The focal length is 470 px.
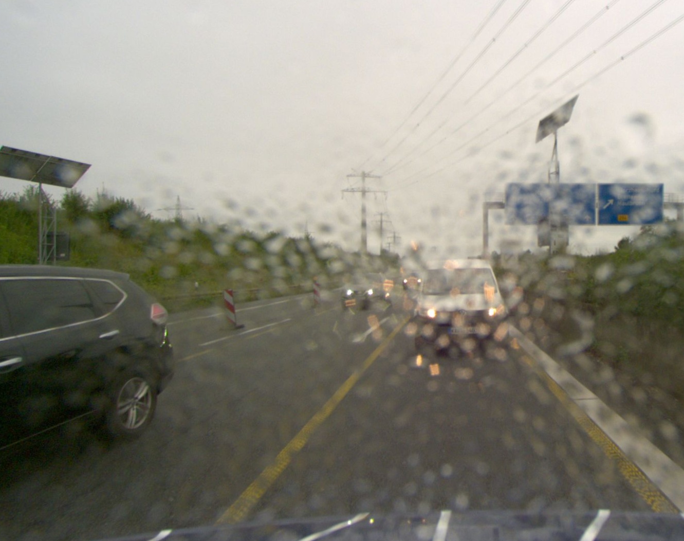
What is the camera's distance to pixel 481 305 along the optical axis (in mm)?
8510

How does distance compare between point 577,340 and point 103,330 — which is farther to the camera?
point 577,340

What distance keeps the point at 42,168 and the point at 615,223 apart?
144 feet

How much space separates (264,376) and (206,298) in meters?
19.5

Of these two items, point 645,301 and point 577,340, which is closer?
point 645,301

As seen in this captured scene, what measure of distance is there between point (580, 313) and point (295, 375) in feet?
18.6

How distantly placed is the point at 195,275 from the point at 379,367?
30.8m

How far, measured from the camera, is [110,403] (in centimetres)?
469

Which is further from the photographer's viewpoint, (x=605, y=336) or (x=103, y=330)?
(x=605, y=336)

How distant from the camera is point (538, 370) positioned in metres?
7.05

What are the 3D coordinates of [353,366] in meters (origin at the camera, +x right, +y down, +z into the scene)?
(0.31, 1.72, 8.53)

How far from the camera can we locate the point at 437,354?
28.0 ft

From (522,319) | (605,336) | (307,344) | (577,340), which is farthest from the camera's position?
(522,319)

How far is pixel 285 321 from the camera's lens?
17634 millimetres

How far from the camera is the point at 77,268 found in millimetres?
26481

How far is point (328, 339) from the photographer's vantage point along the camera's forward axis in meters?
12.3

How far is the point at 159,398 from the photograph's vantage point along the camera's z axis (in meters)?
5.42

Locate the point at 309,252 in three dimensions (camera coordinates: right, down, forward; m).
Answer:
(-4.02, -2.79, 77.25)

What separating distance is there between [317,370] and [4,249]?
20898mm

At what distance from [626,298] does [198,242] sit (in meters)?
41.9

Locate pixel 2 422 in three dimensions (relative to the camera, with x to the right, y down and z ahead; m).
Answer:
(-2.18, 1.03, 3.75)

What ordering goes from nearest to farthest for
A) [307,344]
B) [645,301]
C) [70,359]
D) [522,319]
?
[70,359] → [645,301] → [307,344] → [522,319]

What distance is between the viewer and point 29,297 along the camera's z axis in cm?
434
